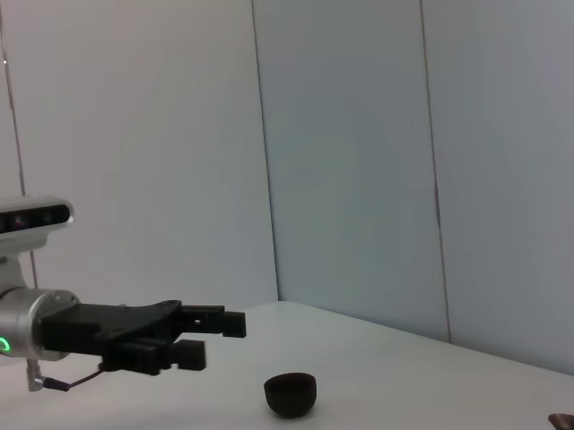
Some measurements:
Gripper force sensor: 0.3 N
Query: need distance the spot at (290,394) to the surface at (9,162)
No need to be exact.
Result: 527mm
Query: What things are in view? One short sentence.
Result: A white and black robot arm with a gripper, a dark round bowl or cup, a partly visible brown object, a white table and pale wall panels.
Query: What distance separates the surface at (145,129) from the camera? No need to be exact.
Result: 870mm
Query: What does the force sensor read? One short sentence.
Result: The gripper force sensor reads 0.3 N.
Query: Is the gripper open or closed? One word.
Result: Open
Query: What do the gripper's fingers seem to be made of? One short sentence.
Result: They look like black plastic.
